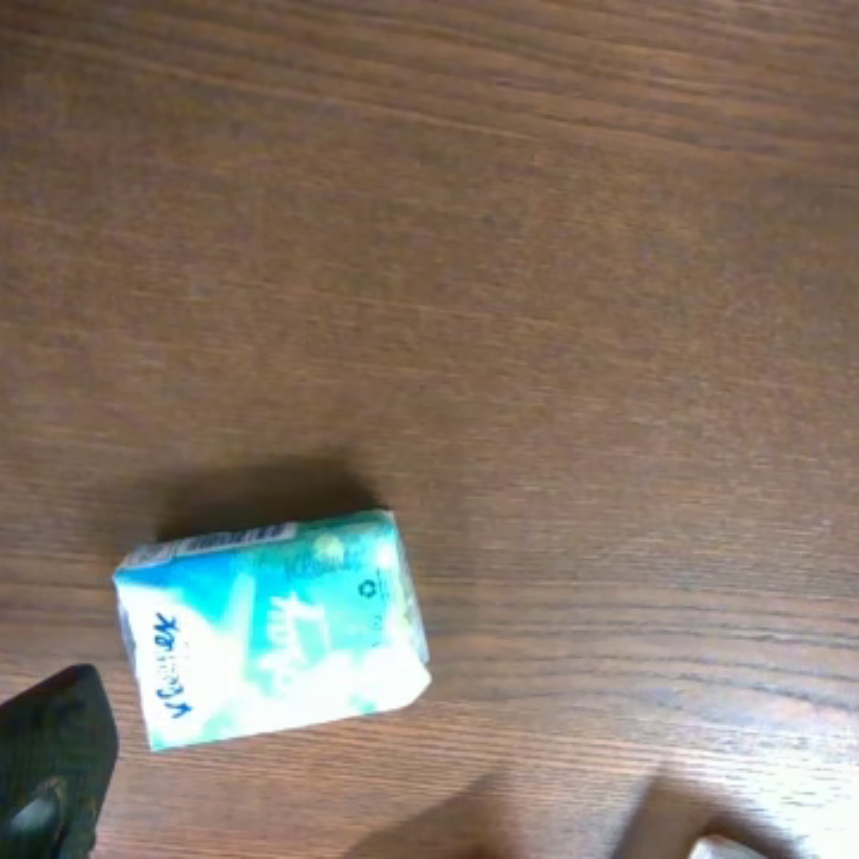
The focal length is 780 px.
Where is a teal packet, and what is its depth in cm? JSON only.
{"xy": [270, 619], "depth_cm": 20.1}
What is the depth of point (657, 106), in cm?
22.6
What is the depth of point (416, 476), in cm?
22.9
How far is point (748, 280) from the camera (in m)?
0.232
